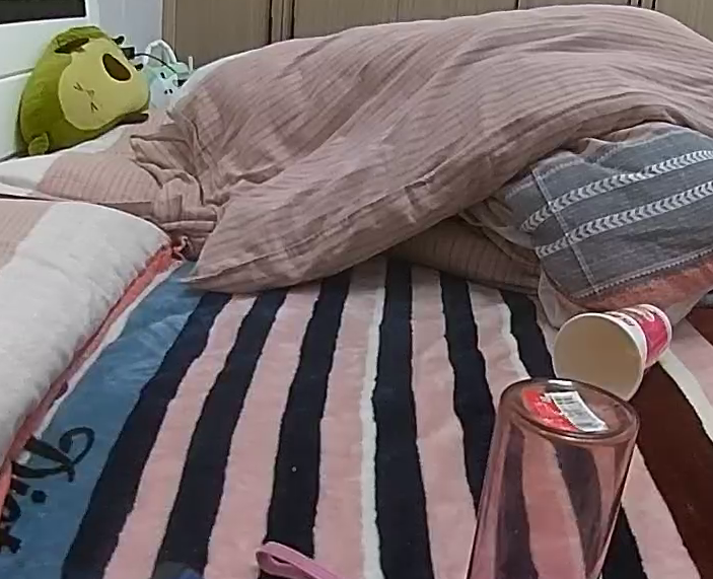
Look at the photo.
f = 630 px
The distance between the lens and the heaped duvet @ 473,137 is 673 millimetres.
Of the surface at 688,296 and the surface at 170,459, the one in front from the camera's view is the surface at 170,459.
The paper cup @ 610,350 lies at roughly 464 millimetres from the camera.
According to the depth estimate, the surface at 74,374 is 517 millimetres from the camera.
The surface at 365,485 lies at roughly 403 millimetres from the camera.
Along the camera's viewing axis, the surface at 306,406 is 492 millimetres out.
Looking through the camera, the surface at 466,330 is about 611 millimetres away.
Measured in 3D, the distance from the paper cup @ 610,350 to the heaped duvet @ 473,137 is 310 millimetres.
